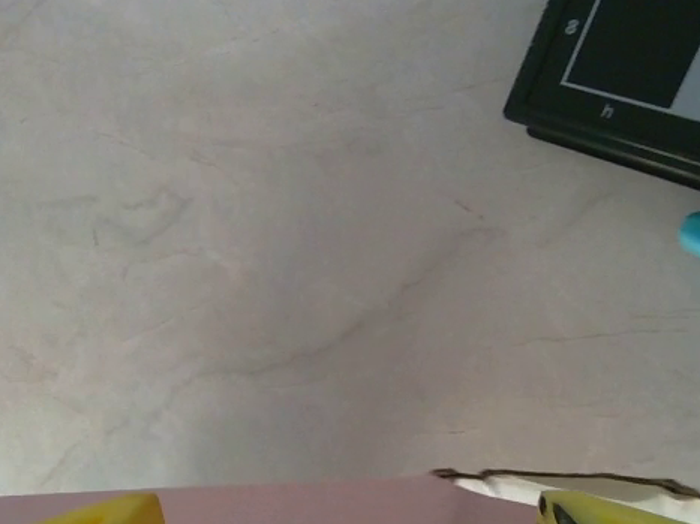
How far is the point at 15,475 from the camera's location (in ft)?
1.67

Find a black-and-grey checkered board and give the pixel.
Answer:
(690, 60)

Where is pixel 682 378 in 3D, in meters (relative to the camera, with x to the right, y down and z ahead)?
(0.141, 0.049, 0.248)

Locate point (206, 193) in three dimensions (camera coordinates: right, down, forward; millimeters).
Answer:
(-94, -44, 387)

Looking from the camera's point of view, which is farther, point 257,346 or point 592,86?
point 257,346

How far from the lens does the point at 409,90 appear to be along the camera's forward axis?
313 mm

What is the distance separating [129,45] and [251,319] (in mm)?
219

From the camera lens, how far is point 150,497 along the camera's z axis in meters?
0.09

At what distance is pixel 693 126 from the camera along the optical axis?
21.3 centimetres

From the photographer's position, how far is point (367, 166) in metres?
0.33

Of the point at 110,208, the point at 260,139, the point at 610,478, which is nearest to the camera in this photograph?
the point at 610,478

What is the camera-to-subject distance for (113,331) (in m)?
0.44

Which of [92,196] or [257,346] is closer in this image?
[257,346]

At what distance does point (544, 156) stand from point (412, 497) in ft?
0.70

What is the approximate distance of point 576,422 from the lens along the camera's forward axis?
0.886 feet

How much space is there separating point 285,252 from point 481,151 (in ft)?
0.42

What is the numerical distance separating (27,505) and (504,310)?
0.21m

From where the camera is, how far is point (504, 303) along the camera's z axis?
28.7 cm
